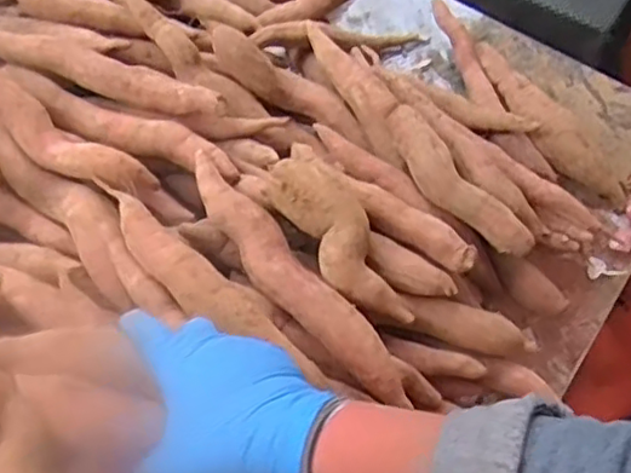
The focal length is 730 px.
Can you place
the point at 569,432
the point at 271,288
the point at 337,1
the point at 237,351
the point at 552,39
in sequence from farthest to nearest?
the point at 552,39, the point at 337,1, the point at 271,288, the point at 237,351, the point at 569,432

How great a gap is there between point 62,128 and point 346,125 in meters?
0.25

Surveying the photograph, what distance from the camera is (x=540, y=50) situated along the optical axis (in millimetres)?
800

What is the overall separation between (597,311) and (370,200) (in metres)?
0.24

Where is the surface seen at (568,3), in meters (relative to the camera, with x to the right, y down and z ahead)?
(0.304, -0.281, 0.843)

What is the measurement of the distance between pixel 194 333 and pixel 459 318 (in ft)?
0.77

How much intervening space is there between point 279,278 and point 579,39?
0.52 meters

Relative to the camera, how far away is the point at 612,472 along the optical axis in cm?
33.3

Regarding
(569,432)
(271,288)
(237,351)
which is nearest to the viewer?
(569,432)

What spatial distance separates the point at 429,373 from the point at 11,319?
325 mm

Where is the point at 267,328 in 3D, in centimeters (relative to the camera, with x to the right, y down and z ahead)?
(-3.4, 6.6, 53.9)

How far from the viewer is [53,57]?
678mm

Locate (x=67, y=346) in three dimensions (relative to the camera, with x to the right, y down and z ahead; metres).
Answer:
(-0.154, 0.069, 0.486)

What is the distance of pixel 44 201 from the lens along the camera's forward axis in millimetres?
651

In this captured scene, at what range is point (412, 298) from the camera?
59.2 centimetres

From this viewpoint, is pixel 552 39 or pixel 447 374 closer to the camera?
pixel 447 374

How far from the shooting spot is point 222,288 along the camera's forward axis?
55.3 centimetres

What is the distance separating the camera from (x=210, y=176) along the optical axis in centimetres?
61.7

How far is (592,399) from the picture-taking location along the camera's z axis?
1.14 meters

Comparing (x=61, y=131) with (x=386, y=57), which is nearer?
(x=61, y=131)

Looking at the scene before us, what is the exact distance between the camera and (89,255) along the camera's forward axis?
24.07 inches

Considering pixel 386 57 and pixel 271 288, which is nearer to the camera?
pixel 271 288

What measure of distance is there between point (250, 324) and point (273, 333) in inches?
0.70
